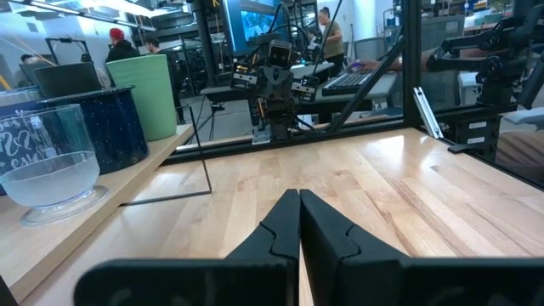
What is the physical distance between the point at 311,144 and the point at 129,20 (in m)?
4.42

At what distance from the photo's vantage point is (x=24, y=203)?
0.21m

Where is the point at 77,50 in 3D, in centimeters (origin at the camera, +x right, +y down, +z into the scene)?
(-313.2, -167.8, 433.9)

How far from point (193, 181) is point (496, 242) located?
54.7 cm

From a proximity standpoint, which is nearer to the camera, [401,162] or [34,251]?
[34,251]

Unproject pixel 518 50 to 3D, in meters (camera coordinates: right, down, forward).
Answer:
(0.614, -0.265, 0.685)

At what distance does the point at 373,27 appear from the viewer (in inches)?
150.21

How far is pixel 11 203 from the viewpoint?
0.892 ft

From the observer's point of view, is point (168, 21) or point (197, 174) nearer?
point (197, 174)

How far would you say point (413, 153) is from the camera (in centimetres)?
58.9

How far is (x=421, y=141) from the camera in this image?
0.64 metres

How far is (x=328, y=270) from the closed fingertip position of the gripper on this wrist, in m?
0.04

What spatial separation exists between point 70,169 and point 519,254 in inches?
17.66

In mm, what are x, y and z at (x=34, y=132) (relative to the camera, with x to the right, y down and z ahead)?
(-189, -19, 215)

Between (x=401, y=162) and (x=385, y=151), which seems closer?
(x=401, y=162)

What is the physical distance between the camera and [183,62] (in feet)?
13.62

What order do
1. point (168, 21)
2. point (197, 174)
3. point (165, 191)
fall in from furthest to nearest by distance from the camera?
point (168, 21) → point (197, 174) → point (165, 191)

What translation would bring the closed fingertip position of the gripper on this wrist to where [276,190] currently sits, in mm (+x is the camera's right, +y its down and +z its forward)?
(-5, 48, 417)

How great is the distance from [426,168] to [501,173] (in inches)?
4.41

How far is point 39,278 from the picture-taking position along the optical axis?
166mm

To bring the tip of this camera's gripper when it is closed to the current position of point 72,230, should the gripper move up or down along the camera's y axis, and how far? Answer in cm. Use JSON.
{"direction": "down", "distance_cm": 3.6}

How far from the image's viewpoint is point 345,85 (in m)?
1.00

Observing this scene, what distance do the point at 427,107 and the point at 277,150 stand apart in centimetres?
39.6

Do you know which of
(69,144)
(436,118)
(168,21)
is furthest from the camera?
(168,21)

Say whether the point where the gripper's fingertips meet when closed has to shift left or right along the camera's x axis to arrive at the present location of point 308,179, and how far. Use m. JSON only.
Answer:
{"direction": "right", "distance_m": 0.058}

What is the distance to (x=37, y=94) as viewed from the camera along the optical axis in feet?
1.05

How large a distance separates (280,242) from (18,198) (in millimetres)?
250
